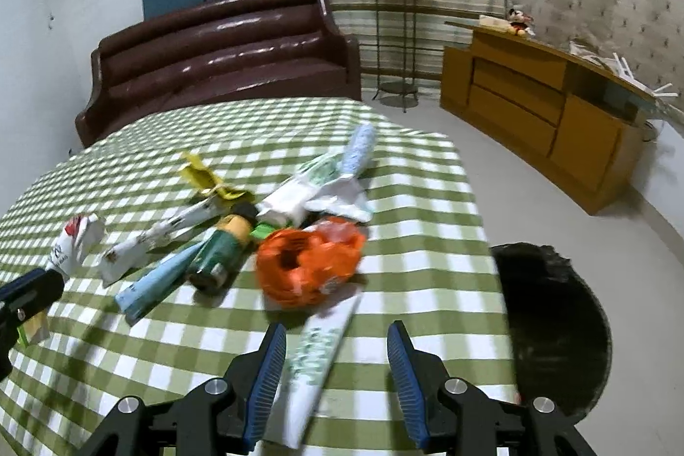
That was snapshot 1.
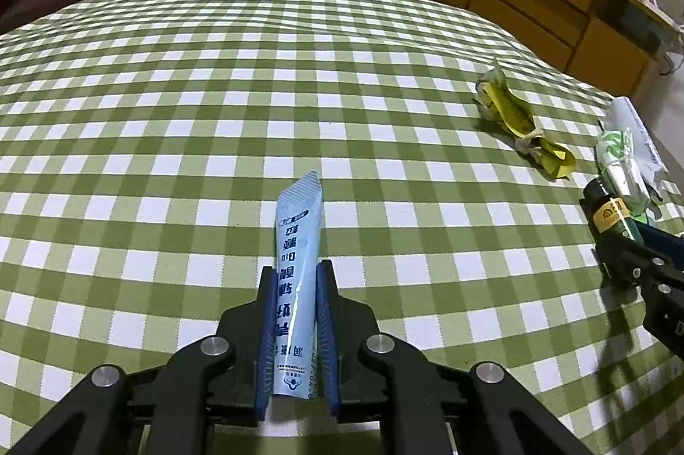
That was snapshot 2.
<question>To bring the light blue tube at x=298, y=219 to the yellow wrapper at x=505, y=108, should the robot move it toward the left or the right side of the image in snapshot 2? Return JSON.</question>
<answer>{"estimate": "right"}</answer>
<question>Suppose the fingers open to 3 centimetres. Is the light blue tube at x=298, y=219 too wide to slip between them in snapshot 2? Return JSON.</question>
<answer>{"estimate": false}</answer>
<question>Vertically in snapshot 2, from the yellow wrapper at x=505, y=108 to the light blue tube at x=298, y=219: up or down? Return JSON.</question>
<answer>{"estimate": "down"}</answer>
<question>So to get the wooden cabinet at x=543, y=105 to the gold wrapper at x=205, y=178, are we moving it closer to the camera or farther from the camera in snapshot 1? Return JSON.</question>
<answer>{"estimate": "closer"}</answer>
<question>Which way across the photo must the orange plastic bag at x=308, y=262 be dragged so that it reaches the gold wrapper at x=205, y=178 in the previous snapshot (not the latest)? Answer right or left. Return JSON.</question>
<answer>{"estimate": "left"}</answer>
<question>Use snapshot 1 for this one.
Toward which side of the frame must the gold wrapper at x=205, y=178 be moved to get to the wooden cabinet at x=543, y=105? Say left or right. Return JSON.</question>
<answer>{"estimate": "right"}</answer>
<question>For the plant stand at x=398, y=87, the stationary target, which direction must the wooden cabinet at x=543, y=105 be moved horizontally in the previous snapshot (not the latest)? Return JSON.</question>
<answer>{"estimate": "left"}</answer>
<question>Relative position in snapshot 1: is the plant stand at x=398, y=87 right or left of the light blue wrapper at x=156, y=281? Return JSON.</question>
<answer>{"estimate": "right"}</answer>
